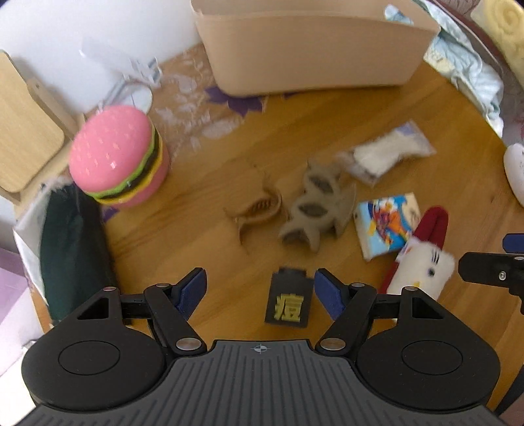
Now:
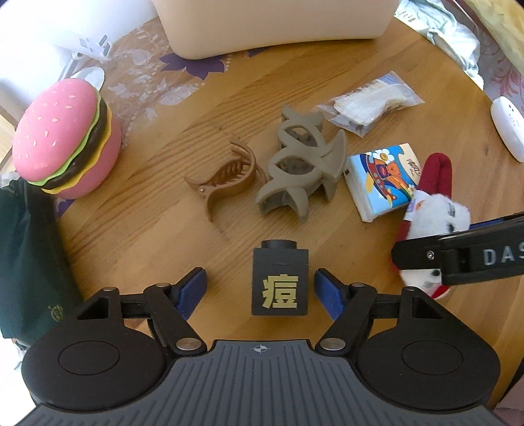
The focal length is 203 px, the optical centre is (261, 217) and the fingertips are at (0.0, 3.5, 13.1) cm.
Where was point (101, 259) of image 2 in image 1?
[142, 264]
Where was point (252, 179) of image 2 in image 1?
[277, 215]
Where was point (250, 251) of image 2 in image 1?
[268, 271]
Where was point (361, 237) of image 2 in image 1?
[361, 271]
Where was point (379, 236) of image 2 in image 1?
[374, 272]
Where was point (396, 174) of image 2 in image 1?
[397, 221]
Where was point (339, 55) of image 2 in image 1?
[365, 102]
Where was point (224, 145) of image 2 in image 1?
[257, 182]
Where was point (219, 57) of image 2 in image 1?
[258, 96]
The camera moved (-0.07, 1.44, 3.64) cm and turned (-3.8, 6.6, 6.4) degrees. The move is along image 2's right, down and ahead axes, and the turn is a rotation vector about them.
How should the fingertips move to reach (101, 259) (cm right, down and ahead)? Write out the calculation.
Match in image 1: (142, 264)
Lens distortion: too large to triangulate
Depth by eye ≈ 13.9 cm
Right of the camera ≈ -14.5 cm
Down from the camera ≈ 3.8 cm
Offset = (right, down, depth) - fingertips = (-14.5, 3.8, 13.9) - (0.0, 3.5, 13.1) = (-14.5, 0.3, 0.8) cm
Is that point where the fingertips would close? no
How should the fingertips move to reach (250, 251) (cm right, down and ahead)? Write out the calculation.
Match in image 1: (268, 271)
Lens distortion: small
Corrected for the turn = (268, 271) rotated by (3.8, -6.6, -6.4) degrees = (250, 257)
Disparity in y = 257 - 251 = 6 px, too small to triangulate
Depth by eye ≈ 14.0 cm
Right of the camera = (x - centre x) * depth / focal length = (250 - 261) * 14.0 / 203 = -0.8 cm
Down from the camera = (y - centre y) * depth / focal length = (251 - 217) * 14.0 / 203 = 2.3 cm
Offset = (right, down, depth) - fingertips = (-0.8, 2.3, 14.0) - (0.0, 3.5, 13.1) = (-0.8, -1.2, 0.9) cm
Is that point where the fingertips would close? maybe
